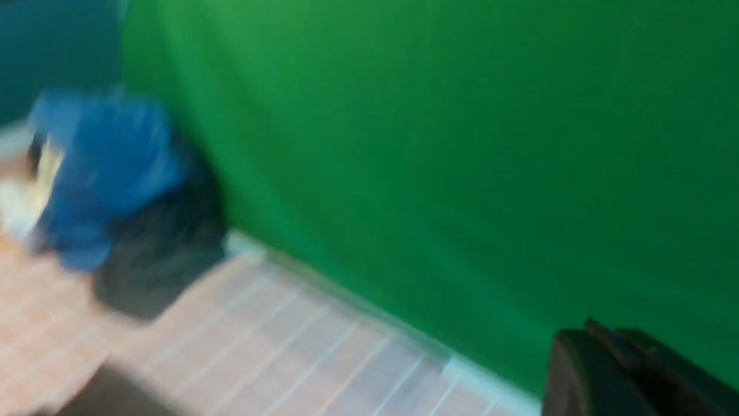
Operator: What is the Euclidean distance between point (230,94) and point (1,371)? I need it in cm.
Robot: roughly 40.4 cm
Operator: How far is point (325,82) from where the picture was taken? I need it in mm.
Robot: 754 mm or so.
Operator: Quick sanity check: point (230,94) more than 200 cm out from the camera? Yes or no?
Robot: no
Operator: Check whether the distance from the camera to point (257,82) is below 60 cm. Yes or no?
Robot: no
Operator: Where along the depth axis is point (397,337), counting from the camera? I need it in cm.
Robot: It's 82.5 cm away.
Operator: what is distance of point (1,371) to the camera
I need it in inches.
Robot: Depth: 29.2 in.
